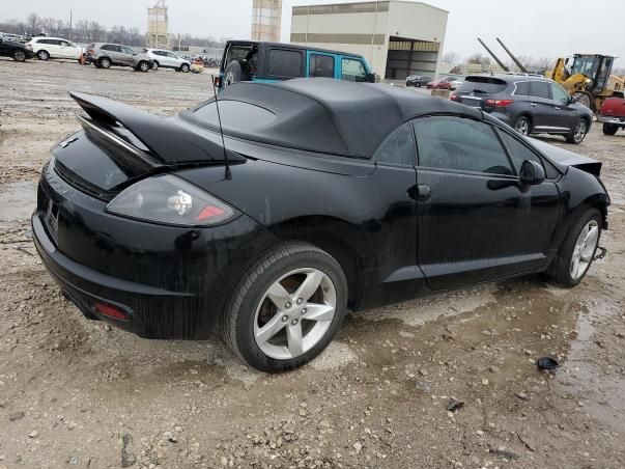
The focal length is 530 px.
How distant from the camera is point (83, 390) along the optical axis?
2.54m

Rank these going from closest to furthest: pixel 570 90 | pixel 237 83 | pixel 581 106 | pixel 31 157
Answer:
pixel 237 83, pixel 31 157, pixel 581 106, pixel 570 90

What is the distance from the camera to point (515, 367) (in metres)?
3.13

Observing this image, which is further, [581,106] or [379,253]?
[581,106]

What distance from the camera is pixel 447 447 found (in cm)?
241

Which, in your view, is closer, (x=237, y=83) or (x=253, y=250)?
(x=253, y=250)

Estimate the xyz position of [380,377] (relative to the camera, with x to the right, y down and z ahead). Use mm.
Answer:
(377, 786, 2904)

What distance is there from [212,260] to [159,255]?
0.23 meters

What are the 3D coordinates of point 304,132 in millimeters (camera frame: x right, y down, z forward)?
(-45, -559, 2877)

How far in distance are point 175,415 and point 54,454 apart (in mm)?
514

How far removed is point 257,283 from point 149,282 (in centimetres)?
49

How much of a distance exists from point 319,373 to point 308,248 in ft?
2.41

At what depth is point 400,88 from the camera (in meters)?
3.52

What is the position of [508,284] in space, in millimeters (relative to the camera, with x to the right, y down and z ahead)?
(1631, 418, 4377)

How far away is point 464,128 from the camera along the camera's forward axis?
3424 mm

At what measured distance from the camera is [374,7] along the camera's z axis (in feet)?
220

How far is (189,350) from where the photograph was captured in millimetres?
2963

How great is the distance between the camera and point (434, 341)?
334 cm

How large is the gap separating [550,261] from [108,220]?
3337 millimetres

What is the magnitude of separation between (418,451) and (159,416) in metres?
1.19

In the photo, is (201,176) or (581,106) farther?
(581,106)

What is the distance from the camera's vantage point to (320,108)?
297cm

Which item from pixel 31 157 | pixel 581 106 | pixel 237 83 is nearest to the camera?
pixel 237 83
